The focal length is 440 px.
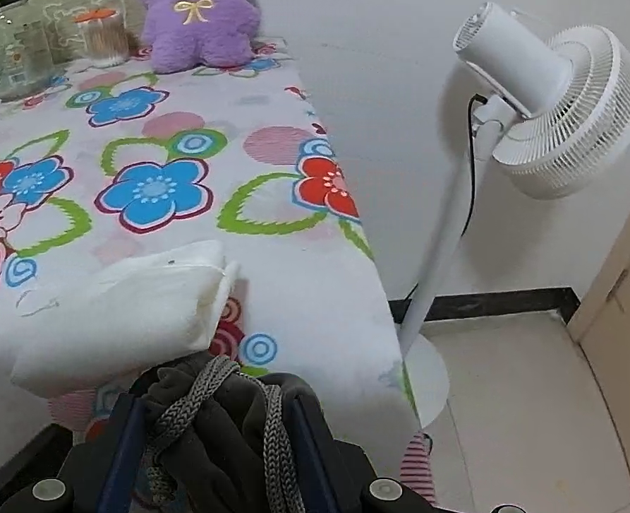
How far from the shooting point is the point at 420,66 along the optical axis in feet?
2.174

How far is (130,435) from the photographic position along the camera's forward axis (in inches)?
3.52

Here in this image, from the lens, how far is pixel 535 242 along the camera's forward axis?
1.012 m

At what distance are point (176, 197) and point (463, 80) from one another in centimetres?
61.1

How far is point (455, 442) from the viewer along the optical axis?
91.4 centimetres

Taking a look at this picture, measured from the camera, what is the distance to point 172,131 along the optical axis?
341mm

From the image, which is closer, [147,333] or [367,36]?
[147,333]

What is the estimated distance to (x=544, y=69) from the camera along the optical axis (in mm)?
485

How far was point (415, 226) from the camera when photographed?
0.892 meters

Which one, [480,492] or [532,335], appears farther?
[532,335]

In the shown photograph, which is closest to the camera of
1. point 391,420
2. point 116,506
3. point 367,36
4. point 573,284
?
point 116,506

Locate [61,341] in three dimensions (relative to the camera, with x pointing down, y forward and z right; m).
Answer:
(0.024, 0.109, -0.073)

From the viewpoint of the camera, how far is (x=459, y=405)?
0.987 metres

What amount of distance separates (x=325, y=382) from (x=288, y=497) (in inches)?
3.11

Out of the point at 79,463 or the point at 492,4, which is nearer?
the point at 79,463

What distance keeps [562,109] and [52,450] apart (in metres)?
0.609

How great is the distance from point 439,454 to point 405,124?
695 millimetres

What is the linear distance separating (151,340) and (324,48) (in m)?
0.616

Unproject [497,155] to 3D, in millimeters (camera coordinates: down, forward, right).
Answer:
(-150, 593, 275)

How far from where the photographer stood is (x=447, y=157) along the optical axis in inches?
31.08

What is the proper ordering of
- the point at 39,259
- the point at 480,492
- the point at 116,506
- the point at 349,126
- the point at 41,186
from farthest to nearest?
the point at 480,492, the point at 349,126, the point at 41,186, the point at 39,259, the point at 116,506

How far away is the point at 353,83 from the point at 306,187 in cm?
45.5

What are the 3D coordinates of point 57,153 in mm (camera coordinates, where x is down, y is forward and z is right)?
(-94, 317, -214)
